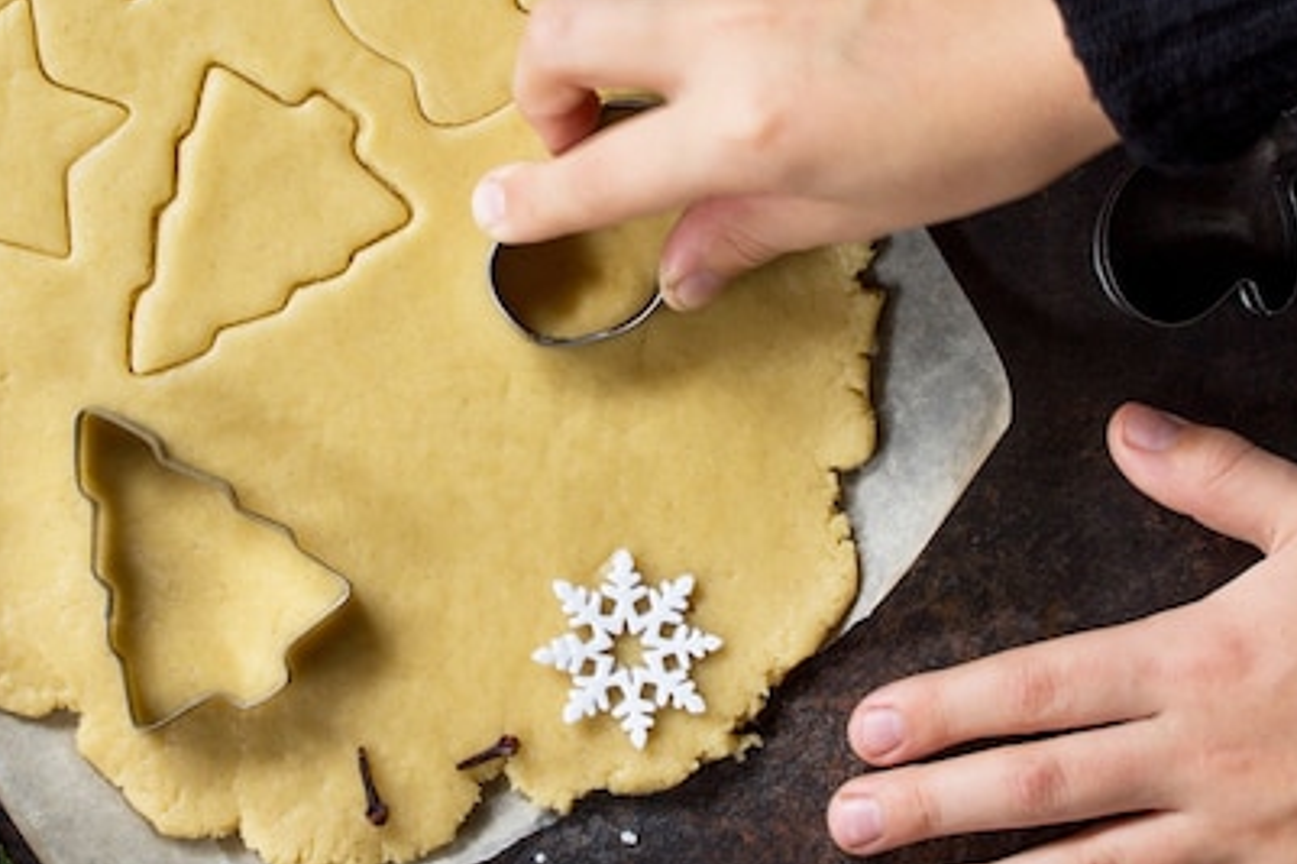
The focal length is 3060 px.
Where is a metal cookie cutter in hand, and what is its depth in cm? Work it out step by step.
Location: (583, 273)
Edge pixels: (535, 341), (654, 101)
Size in the image = √((654 − 535)² + (341 − 101)²) = 268 px
True size ≈ 6.7 cm
Distance from the camera = focal length × true size / size in the image = 3060 × 6.7 / 268 = 76.5 cm
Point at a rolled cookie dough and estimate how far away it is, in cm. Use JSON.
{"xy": [270, 257], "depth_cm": 77.0}
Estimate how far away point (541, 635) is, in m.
0.77
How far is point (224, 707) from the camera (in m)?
0.77
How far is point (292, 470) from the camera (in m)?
0.77
